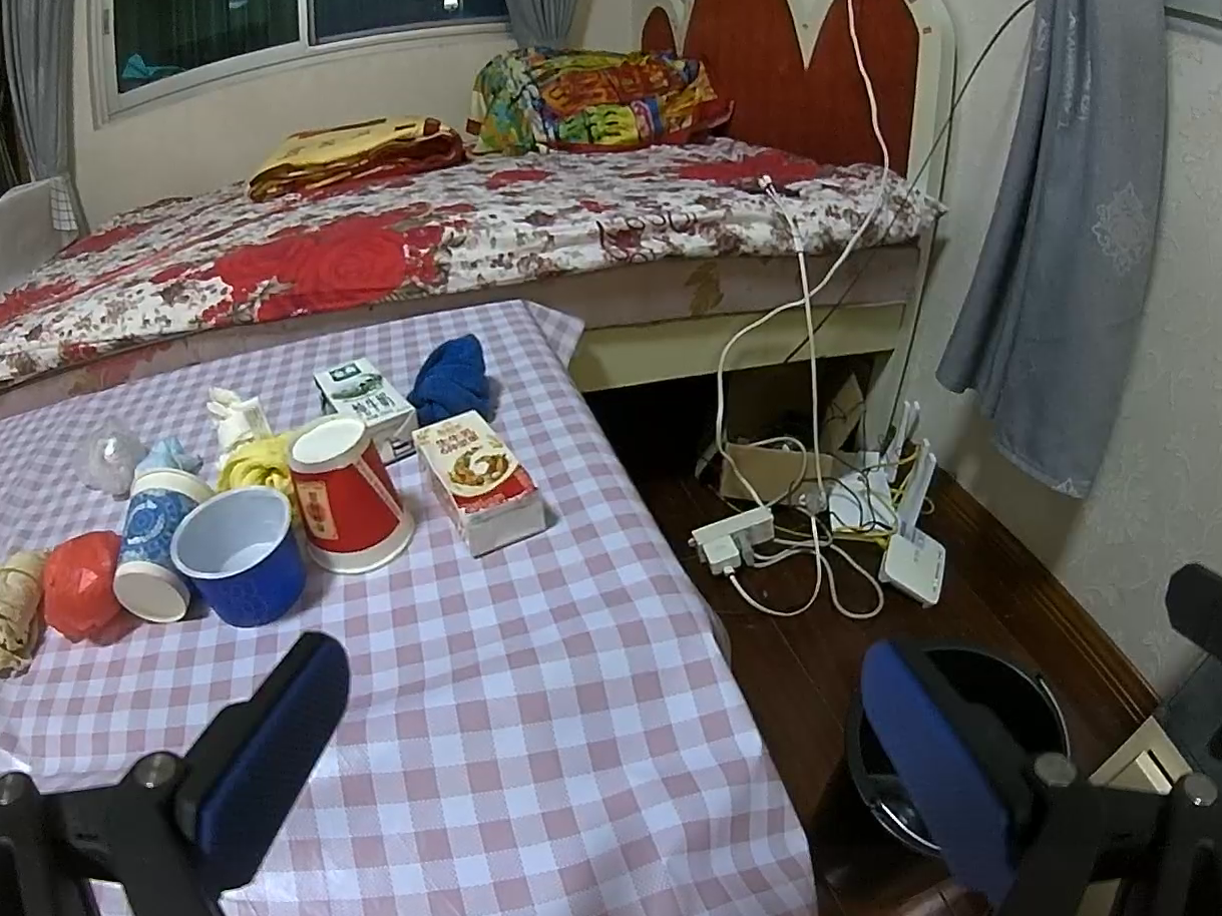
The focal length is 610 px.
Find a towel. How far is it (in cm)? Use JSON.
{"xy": [453, 383], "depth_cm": 46.7}
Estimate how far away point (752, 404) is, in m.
1.20
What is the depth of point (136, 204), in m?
1.64
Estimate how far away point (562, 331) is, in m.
0.76
